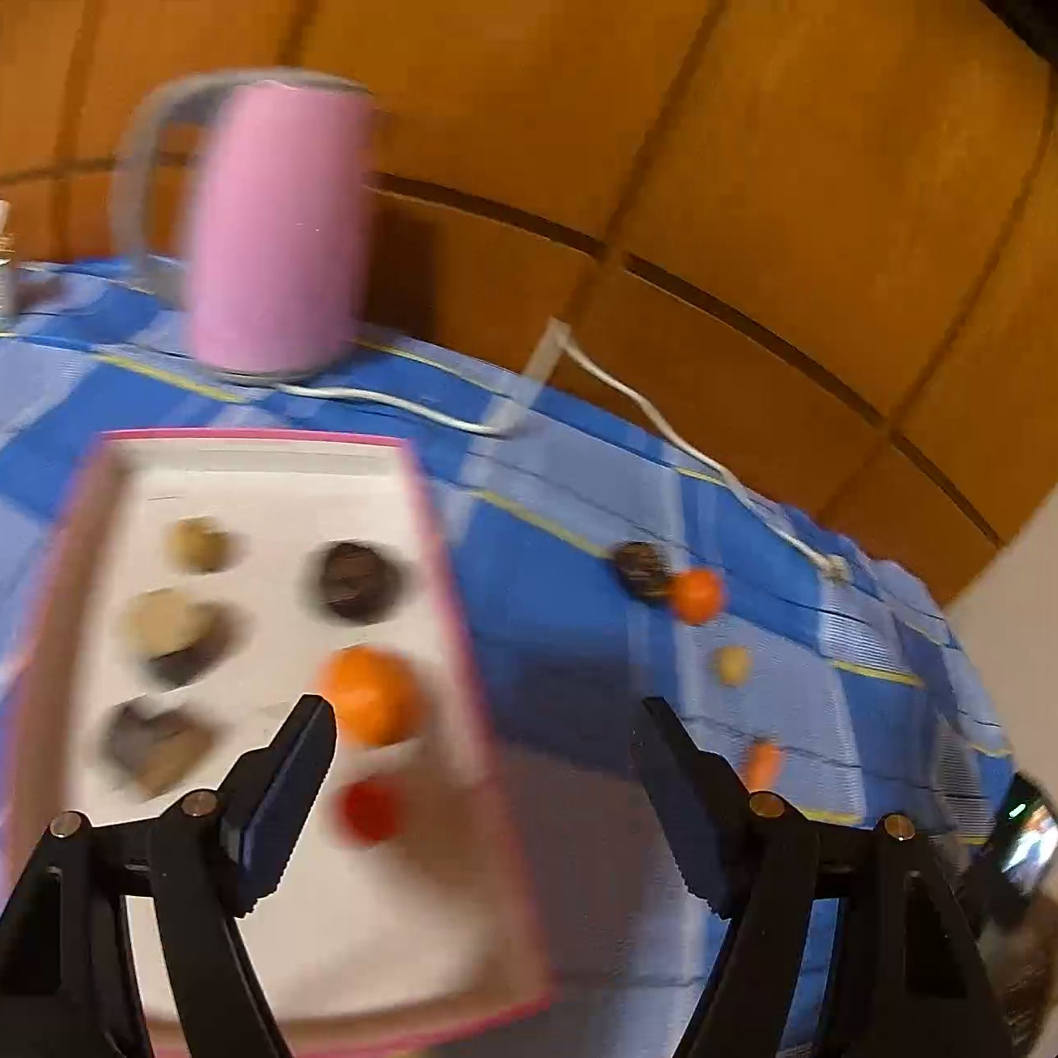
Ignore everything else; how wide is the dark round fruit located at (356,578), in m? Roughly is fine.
0.04m
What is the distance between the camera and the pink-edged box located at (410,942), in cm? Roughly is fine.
15cm
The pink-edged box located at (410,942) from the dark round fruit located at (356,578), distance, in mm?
158mm
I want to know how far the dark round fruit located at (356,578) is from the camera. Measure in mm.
224mm
